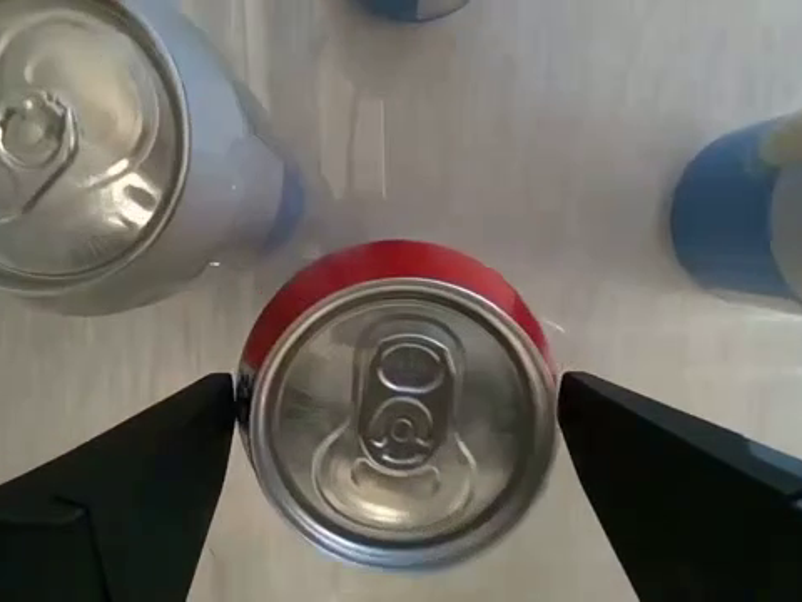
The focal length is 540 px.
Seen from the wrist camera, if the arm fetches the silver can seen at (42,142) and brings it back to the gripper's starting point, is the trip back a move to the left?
no
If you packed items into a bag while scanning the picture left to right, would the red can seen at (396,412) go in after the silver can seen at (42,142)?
yes
